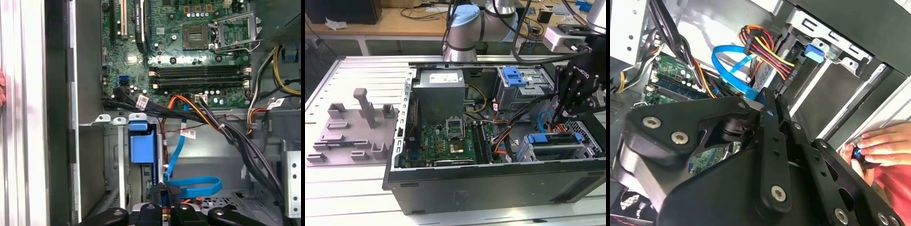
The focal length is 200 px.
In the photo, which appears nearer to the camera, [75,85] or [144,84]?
[75,85]

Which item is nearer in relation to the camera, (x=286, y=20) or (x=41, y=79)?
(x=286, y=20)

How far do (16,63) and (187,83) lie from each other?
32.0cm

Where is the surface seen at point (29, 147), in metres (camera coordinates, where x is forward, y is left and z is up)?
(0.366, 0.226, -0.065)

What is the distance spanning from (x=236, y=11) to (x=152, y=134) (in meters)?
0.273

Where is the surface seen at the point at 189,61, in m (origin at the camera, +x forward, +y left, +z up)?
(0.334, -0.065, 0.087)

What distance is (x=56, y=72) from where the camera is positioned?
0.183 m

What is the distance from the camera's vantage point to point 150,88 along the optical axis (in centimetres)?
33.4

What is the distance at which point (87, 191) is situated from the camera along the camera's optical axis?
0.246 meters

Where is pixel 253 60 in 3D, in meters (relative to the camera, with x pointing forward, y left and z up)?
(0.336, -0.175, 0.090)

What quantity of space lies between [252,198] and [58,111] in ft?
1.059

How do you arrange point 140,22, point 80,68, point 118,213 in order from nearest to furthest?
point 118,213 < point 80,68 < point 140,22

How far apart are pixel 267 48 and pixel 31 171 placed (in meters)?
0.467

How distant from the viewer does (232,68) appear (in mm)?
322

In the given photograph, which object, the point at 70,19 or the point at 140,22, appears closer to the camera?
the point at 70,19

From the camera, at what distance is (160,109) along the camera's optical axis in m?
0.266

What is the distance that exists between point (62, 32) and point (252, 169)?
242mm

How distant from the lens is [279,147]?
322 mm

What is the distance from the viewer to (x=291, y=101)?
311 millimetres

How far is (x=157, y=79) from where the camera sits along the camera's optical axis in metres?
0.323

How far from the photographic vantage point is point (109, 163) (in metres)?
0.348

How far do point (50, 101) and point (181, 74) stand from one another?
210mm

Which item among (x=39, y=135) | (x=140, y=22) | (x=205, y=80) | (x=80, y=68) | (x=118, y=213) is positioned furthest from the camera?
(x=39, y=135)
